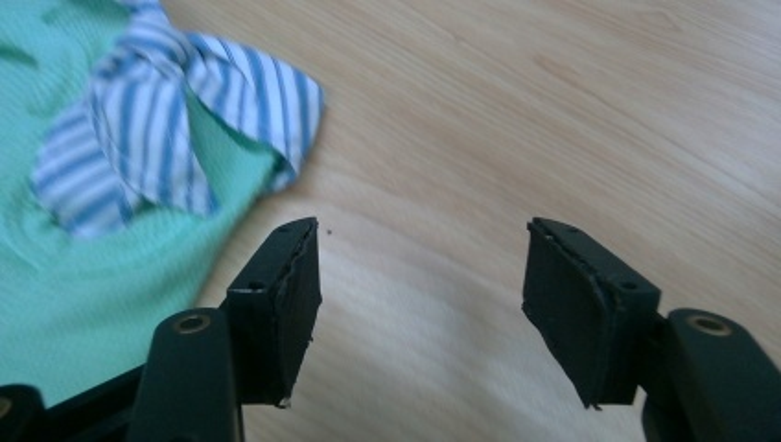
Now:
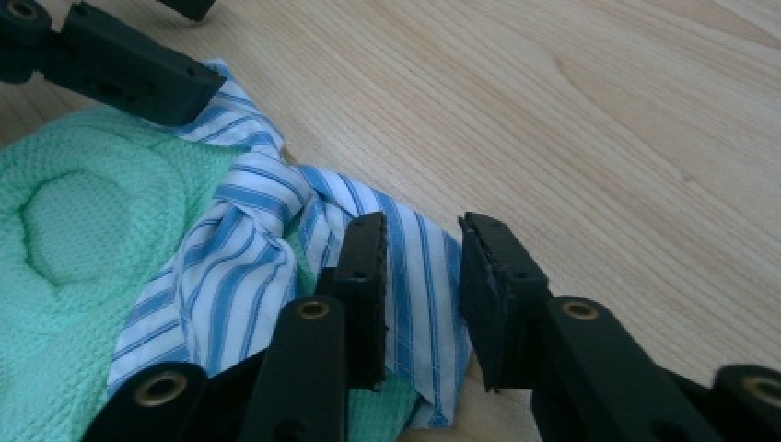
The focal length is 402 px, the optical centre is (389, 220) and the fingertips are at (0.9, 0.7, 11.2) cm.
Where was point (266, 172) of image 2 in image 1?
[156, 27]
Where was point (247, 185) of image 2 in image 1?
[141, 35]
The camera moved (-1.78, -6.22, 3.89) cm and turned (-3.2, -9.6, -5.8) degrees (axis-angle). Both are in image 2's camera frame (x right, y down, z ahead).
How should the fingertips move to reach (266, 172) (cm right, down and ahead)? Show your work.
Same point in image 1: (156, 27)
Lens distortion: small
Without the rotation = (156, 27) rotated by (3.2, 9.6, 5.8) degrees = (254, -4)
Parallax in y = -4 - 172 = -176 px
Pixels from centre = -4 - 220 = -224 px
Depth = (focal length × move down - pixels from centre × move ahead) / parallax = (402 × (-6.22) - (-224) × 3.89) / (-176) = (-2500.44 - (-871.36)) / (-176) = -1629.08 / (-176) = 9.3 cm
Right of the camera = (x - centre x) × depth / focal length = (266 - 389) × 9.3 / 402 = -2.8 cm
Down from the camera = (y - centre y) × depth / focal length = (172 - 220) × 9.3 / 402 = -1.1 cm
From the fingertips = (right, down, depth) - fingertips = (-2.8, -1.1, 9.3) - (0.9, 0.7, 11.2) = (-3.7, -1.8, -1.9) cm
Between the fingers? no
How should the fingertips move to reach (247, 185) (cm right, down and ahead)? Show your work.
Same point in image 1: (141, 35)
Lens distortion: small
Without the rotation = (141, 35) rotated by (3.2, 9.6, 5.8) degrees = (240, 3)
Parallax in y = 3 - 185 = -182 px
Pixels from centre = 3 - 220 = -217 px
Depth = (focal length × move down - pixels from centre × move ahead) / parallax = (402 × (-6.22) - (-217) × 3.89) / (-182) = (-2500.44 - (-844.13)) / (-182) = -1656.31 / (-182) = 9.1 cm
Right of the camera = (x - centre x) × depth / focal length = (247 - 389) × 9.1 / 402 = -3.2 cm
Down from the camera = (y - centre y) × depth / focal length = (185 - 220) × 9.1 / 402 = -0.8 cm
From the fingertips = (right, down, depth) - fingertips = (-3.2, -0.8, 9.1) - (0.9, 0.7, 11.2) = (-4.1, -1.5, -2.1) cm
Between the fingers? no
